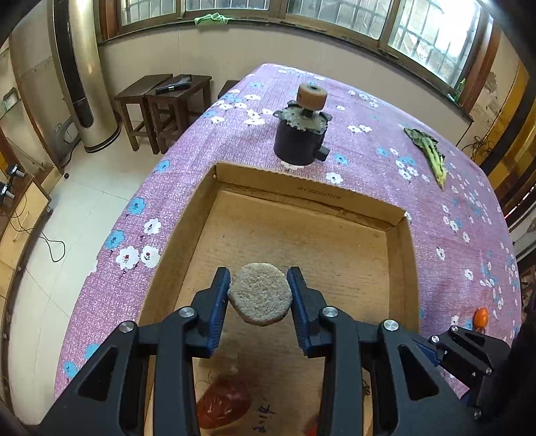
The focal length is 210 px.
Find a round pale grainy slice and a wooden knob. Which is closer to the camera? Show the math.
Round pale grainy slice: pixel (259, 292), depth ≈ 9.5 cm
Wooden knob: pixel (311, 97), depth ≈ 18.7 cm
Depths: 9.5 < 18.7
Closer to the camera: round pale grainy slice
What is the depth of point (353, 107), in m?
0.371
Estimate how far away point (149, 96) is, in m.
0.886
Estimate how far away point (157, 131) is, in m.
1.114
